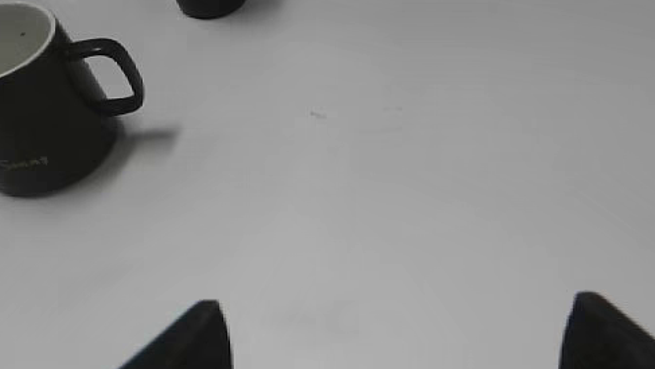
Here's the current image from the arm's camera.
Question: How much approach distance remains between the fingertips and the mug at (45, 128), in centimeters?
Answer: Moving straight along its axis, the tool tip reaches the level of the mug at (45, 128) after 28.0 centimeters.

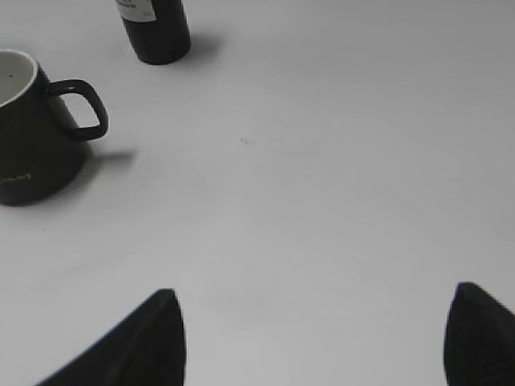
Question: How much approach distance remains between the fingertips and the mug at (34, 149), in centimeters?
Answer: Moving straight along its axis, the tool tip reaches the level of the mug at (34, 149) after 28.2 centimeters.

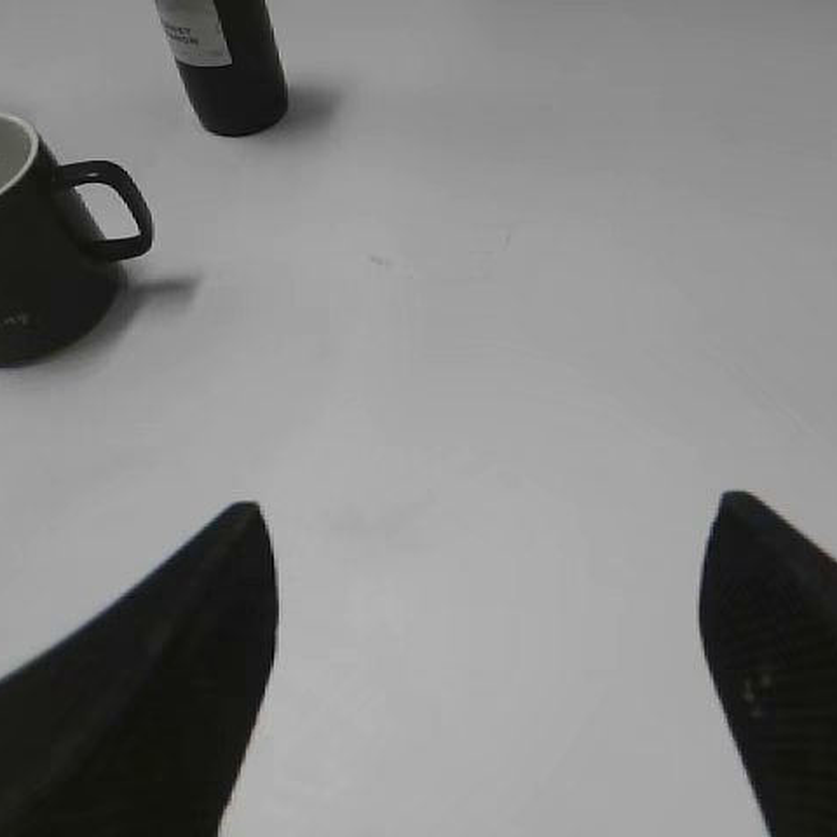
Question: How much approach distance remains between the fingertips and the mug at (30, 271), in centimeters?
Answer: Moving straight along its axis, the tool tip reaches the level of the mug at (30, 271) after 28.1 centimeters.

